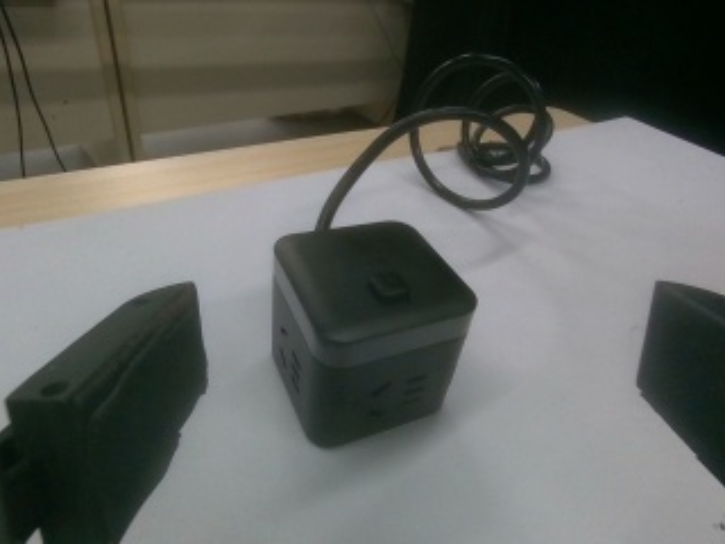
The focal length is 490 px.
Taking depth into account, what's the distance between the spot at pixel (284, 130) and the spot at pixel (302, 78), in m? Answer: approx. 0.342m
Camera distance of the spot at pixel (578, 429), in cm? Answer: approx. 20.0cm
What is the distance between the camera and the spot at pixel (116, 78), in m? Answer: approx. 1.255m
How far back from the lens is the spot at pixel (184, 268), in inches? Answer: approx. 9.9in
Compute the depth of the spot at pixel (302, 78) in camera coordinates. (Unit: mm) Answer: approx. 1563mm
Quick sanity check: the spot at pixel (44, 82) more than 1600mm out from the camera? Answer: no
